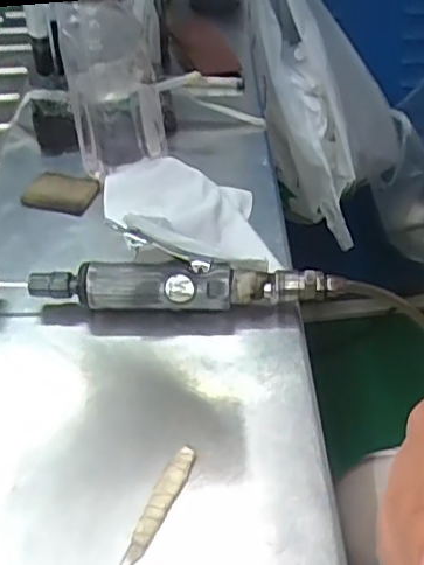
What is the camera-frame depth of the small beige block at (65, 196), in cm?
56.4
